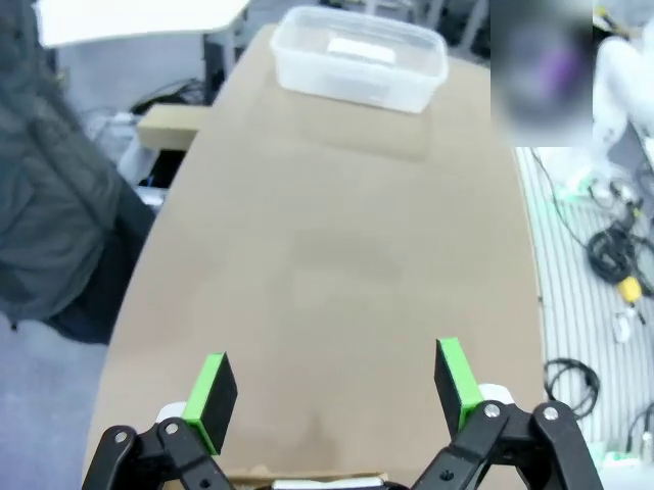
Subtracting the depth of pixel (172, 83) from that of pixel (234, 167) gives -1466 millimeters.
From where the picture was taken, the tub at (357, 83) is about 628 millimeters away.
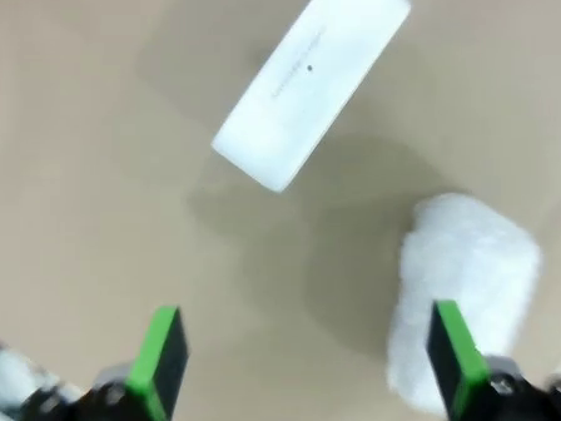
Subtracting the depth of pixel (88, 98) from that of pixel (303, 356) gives 61 millimeters.
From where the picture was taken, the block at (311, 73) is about 234 millimeters away.
